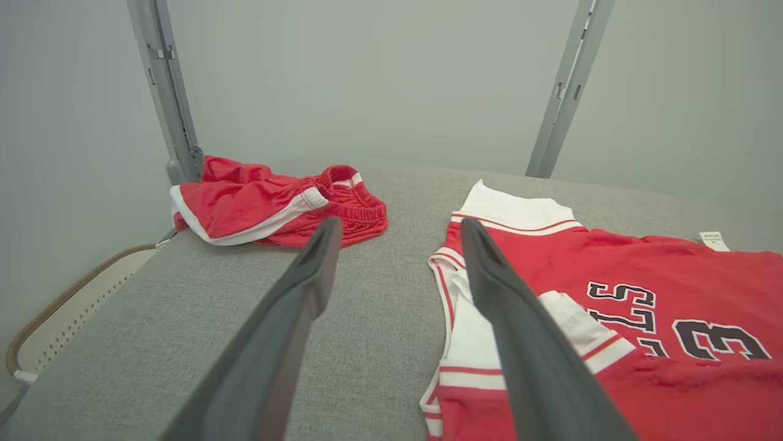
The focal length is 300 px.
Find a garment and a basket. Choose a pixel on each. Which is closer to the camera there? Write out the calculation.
Garment: at (248, 204), depth ≈ 31.9 cm
Basket: at (118, 271), depth ≈ 58.3 cm
Depths: 31.9 < 58.3
Closer: garment
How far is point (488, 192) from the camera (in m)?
0.439
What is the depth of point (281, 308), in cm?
7.0
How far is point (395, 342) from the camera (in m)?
0.240
